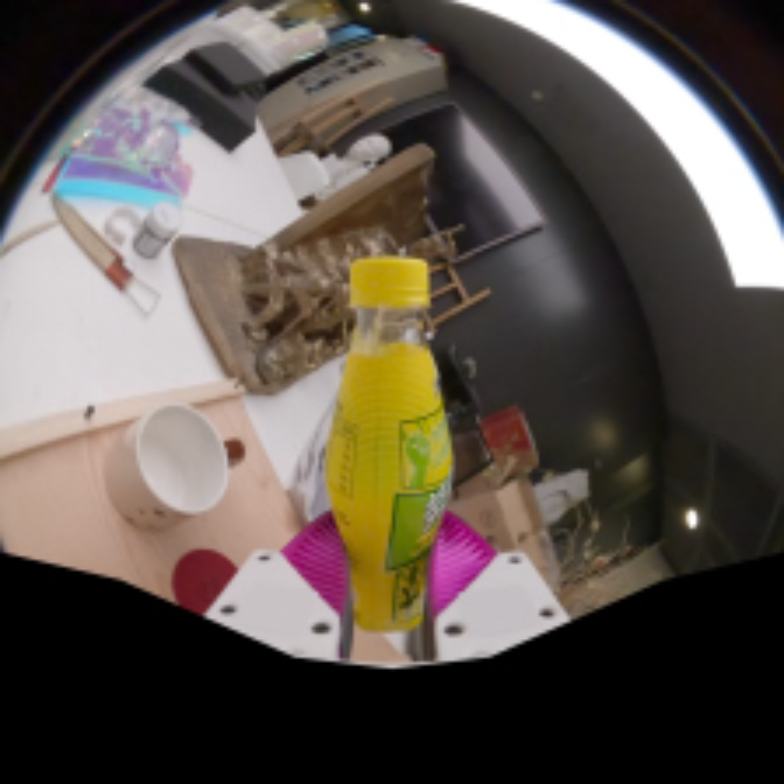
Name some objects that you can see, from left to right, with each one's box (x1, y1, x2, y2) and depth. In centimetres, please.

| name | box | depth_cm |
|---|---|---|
| white mug | [105, 406, 245, 528] | 22.7 |
| red round coaster | [172, 550, 238, 616] | 19.8 |
| brown decorative sculpture | [172, 144, 434, 396] | 39.3 |
| cardboard box | [448, 472, 560, 592] | 72.3 |

